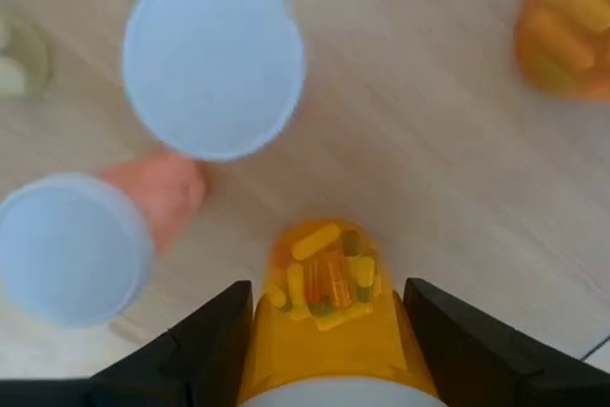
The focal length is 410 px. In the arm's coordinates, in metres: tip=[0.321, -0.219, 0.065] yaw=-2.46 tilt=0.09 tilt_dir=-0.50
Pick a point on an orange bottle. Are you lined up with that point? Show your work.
Orange bottle: at (324, 329)
Spot straight below the gripper: (327, 297)
Error right in the image ~ -0.002 m
Error up in the image ~ 0.008 m, after correcting for the viewing angle (in raw pixels, the point is below the landing spot)
Image right, in the arm's axes = (cos(yaw), sin(yaw)) = (cos(-2.46), sin(-2.46)) = (-0.777, -0.630)
Image up, in the arm's axes = (-sin(yaw), cos(yaw)) = (0.630, -0.777)
Move = error right * image right + error up * image up = -0.002 * (-0.777, -0.630) + 0.008 * (0.630, -0.777) = (0.007, -0.005) m
New position = tip + move = (0.321, -0.219) + (0.007, -0.005) = (0.328, -0.224) m
Length of the move = sqrt(0.007**2 + (-0.005)**2) = 0.009 m
Lined up (within 0.02 m)? 0.009 < 0.02, so yes
